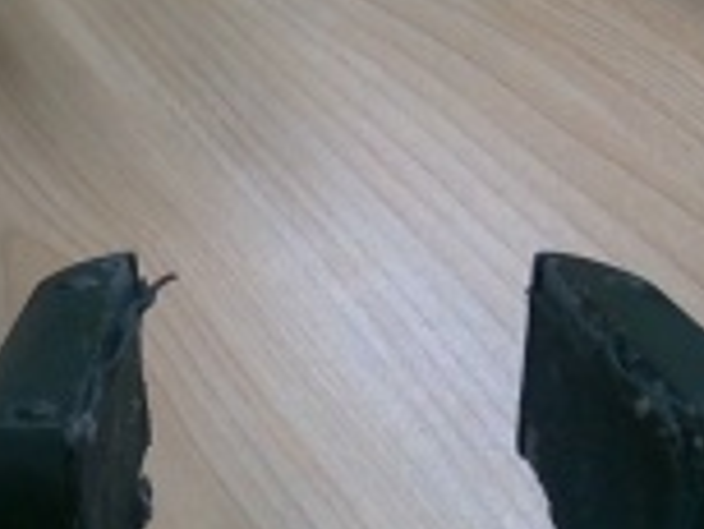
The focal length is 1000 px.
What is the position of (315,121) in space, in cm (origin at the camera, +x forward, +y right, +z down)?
(24.5, -1.0, -3.5)

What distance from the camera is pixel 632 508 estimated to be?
83 mm

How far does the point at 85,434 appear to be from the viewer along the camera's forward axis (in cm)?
7.2

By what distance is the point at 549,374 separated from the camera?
0.324ft

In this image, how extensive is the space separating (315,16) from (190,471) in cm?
12.8

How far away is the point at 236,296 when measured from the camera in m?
0.22

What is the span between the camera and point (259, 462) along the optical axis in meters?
0.20

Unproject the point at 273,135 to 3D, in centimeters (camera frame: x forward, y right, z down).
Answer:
(24.4, -2.0, -3.1)

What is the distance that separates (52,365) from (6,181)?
181mm

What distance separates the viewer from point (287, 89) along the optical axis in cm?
25.2

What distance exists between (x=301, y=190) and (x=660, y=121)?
0.273 ft

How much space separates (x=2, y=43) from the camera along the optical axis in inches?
10.72

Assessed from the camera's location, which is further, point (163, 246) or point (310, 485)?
point (163, 246)

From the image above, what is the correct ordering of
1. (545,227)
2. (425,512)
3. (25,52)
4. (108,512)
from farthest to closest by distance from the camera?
(25,52) > (545,227) > (425,512) > (108,512)

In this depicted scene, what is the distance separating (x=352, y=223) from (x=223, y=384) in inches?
1.88

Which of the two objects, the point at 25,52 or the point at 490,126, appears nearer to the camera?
the point at 490,126

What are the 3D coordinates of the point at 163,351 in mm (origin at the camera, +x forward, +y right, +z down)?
(215, -41, 19)

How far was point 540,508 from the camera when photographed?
0.621ft

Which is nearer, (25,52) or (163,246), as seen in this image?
(163,246)

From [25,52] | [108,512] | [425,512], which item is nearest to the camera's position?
[108,512]

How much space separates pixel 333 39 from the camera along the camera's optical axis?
26.0cm

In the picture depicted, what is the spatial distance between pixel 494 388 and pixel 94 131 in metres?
0.12
